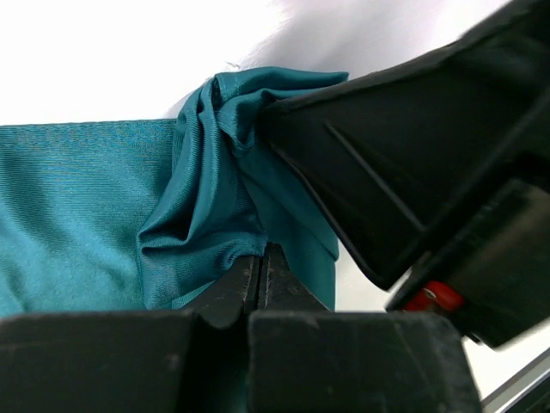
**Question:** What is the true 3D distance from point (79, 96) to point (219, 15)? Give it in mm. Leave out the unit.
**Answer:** 59

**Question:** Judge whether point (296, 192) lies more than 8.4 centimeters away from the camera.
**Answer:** yes

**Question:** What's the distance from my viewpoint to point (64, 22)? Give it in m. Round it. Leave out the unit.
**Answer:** 0.11

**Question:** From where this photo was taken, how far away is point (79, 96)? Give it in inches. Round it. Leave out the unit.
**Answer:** 5

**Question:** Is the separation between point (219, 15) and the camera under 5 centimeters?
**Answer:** no

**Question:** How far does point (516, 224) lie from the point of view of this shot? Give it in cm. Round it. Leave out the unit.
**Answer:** 6

